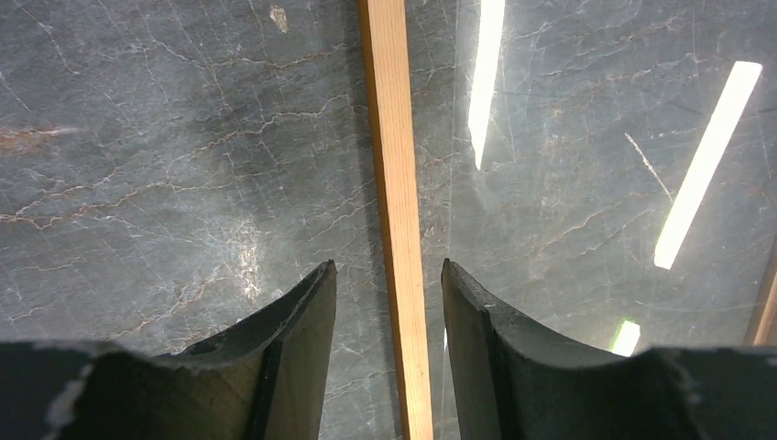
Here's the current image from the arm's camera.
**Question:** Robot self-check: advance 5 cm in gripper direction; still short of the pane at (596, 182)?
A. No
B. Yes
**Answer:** B

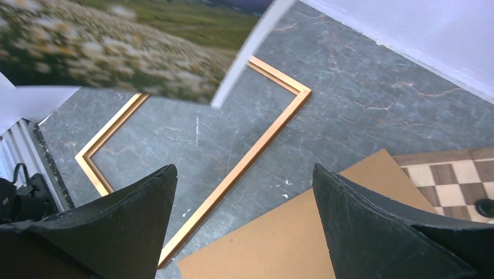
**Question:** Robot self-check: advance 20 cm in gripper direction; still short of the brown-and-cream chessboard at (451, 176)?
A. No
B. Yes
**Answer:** A

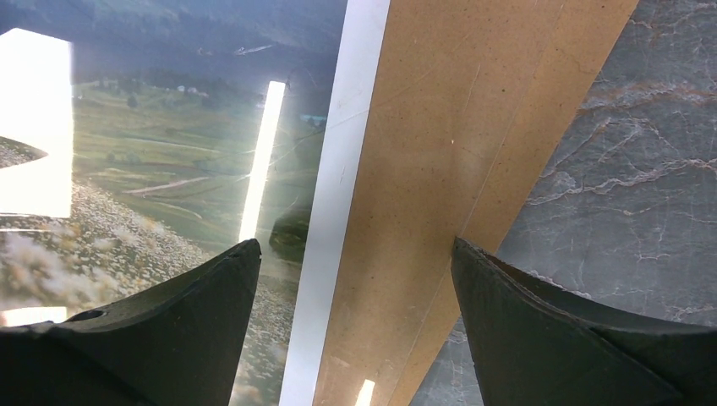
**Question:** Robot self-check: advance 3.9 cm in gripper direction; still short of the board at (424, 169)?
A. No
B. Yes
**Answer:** A

